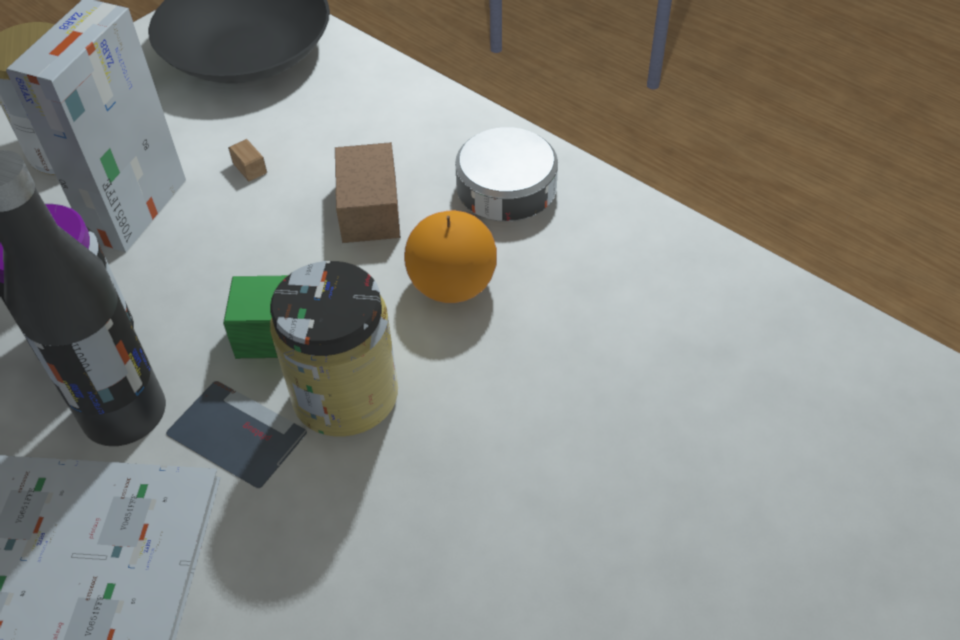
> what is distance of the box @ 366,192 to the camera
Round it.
Approx. 79 cm.
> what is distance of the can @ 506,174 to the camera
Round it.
Approx. 81 cm.
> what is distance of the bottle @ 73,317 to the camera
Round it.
Approx. 59 cm.
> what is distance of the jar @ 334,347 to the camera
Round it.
Approx. 61 cm.
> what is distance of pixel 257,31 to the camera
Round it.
Approx. 99 cm.
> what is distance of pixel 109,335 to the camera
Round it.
Approx. 62 cm.
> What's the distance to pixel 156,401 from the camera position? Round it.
Approx. 69 cm.
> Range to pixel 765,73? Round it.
Approx. 226 cm.
